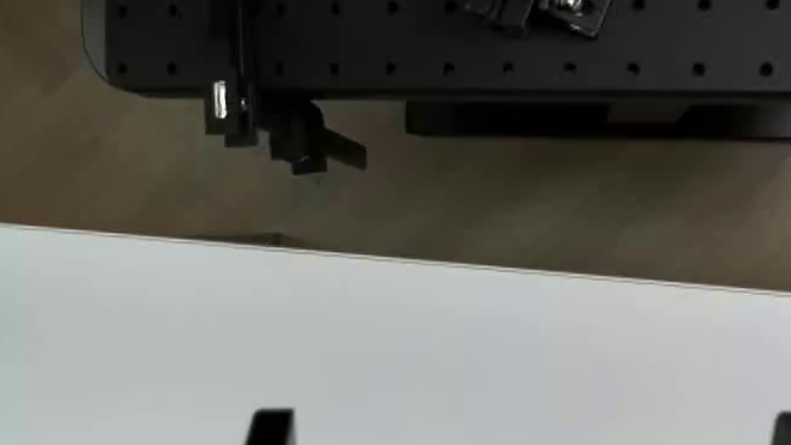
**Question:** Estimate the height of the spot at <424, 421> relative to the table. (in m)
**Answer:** 0.000 metres

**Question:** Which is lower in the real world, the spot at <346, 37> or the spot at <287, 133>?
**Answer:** the spot at <287, 133>

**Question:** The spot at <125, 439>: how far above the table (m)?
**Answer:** 0.000 metres

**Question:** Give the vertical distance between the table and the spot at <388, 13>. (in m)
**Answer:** 0.070 metres

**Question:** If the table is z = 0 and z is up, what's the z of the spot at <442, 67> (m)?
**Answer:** 0.070 metres

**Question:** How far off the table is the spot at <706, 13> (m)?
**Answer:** 0.075 metres

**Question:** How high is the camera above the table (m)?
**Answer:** 0.493 metres

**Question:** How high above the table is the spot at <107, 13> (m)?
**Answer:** 0.066 metres

